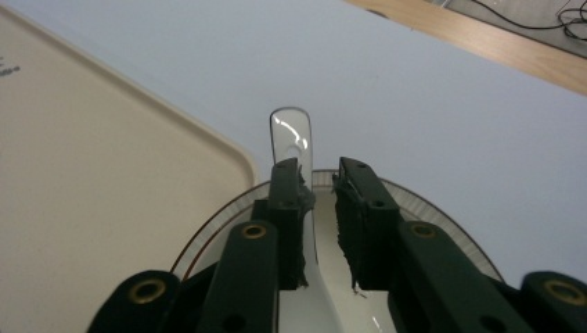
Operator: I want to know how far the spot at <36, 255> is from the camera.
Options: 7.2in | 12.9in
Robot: 7.2in
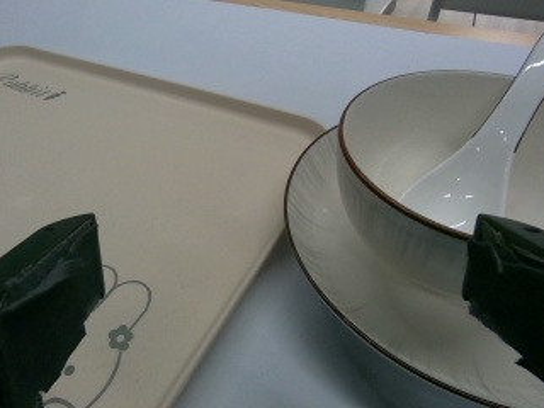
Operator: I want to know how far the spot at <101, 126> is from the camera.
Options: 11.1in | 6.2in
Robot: 11.1in
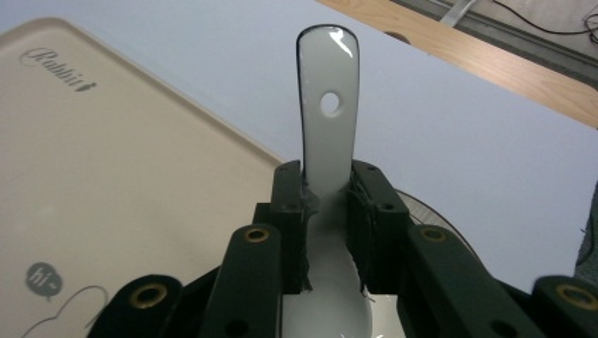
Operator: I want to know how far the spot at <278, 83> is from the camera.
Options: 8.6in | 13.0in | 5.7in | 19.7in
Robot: 13.0in
